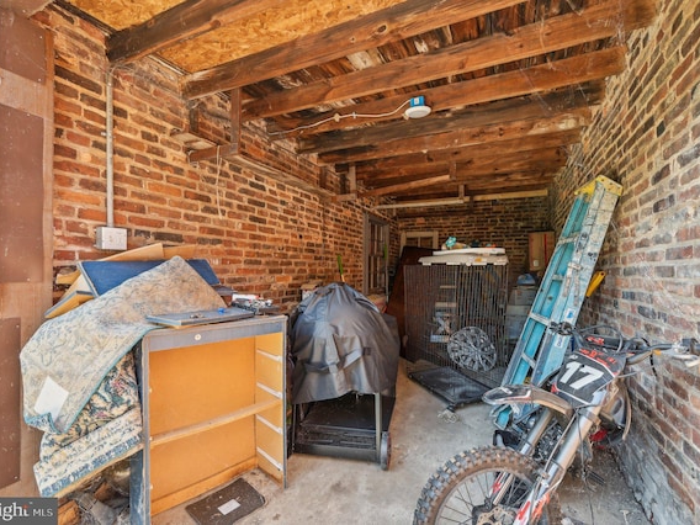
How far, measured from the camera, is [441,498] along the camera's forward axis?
4.86 ft

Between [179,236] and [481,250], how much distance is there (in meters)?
3.39

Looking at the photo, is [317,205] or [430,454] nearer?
[430,454]

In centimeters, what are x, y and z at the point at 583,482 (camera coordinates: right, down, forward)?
(154, 144, 206)

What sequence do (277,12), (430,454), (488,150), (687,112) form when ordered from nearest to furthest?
(687,112)
(277,12)
(430,454)
(488,150)

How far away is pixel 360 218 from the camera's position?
224 inches

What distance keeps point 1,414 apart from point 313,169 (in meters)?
3.52

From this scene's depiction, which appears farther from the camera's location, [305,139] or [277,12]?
[305,139]

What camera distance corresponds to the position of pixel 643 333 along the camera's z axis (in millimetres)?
1903

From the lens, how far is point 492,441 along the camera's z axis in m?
2.55

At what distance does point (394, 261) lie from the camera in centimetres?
750

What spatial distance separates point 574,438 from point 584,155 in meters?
2.99

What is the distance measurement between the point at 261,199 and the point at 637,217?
3.07m

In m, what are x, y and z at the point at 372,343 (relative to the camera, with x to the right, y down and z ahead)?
(0.18, 0.60, 2.42)

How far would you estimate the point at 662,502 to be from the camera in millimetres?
1637

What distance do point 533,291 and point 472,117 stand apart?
2551 millimetres

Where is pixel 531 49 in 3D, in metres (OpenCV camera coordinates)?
(1.15, -1.35, 2.00)

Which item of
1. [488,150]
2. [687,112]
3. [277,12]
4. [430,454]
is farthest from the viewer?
[488,150]

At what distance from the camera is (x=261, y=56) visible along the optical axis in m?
2.32

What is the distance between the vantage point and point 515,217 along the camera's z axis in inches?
269

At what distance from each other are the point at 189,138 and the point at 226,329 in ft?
5.05

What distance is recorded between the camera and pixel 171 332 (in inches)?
65.6
